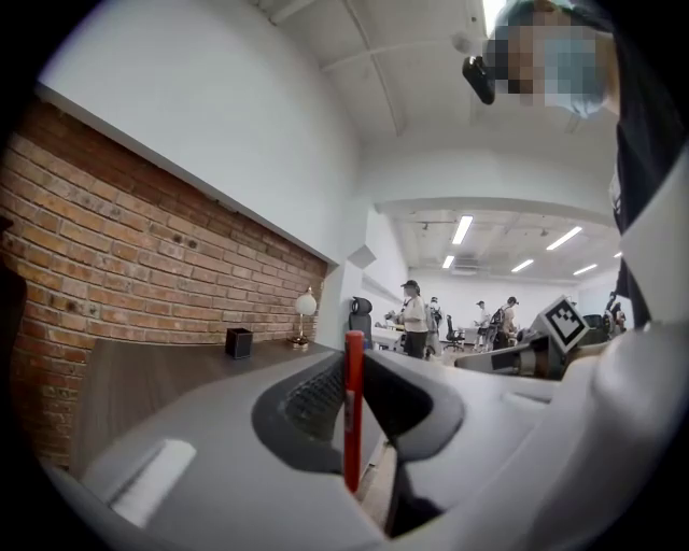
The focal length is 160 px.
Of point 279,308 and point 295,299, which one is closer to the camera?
point 279,308

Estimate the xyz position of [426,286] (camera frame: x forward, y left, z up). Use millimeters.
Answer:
(5484, -2917, -521)

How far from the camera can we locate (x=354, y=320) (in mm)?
1330

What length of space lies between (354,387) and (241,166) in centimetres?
89.1

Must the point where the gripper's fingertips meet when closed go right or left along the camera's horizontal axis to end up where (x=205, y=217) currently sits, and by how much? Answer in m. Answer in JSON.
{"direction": "left", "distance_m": 0.652}

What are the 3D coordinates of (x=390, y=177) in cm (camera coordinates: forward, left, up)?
(155.6, -47.2, 102.5)

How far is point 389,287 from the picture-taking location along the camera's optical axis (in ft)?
10.586

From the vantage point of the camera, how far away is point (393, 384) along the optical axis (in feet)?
0.245

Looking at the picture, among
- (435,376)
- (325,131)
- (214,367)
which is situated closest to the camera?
(435,376)

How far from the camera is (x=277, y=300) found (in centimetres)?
100.6

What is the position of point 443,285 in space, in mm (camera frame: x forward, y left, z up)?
(5224, -3428, -472)

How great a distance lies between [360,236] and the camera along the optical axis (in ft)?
4.686

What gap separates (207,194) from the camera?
56.9 cm

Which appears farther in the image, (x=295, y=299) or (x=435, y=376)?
(x=295, y=299)

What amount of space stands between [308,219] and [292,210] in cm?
15.2

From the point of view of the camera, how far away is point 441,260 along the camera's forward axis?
5039 millimetres

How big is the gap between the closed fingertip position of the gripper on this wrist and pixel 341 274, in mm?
1314

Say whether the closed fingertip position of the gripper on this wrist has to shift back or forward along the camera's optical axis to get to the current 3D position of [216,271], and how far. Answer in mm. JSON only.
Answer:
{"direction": "forward", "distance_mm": 545}

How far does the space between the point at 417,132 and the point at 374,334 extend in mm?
2613

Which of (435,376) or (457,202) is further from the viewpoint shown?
(457,202)

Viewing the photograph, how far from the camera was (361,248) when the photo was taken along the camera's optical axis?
56.15 inches

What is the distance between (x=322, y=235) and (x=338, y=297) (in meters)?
0.548

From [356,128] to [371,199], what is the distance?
108.1cm

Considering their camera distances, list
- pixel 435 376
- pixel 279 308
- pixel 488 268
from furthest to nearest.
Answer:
pixel 488 268 > pixel 279 308 > pixel 435 376

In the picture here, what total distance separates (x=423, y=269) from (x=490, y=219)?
3137mm

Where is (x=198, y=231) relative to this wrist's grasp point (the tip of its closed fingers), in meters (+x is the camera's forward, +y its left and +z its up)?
(0.453, 0.667, 0.235)

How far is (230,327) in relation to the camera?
71.5cm
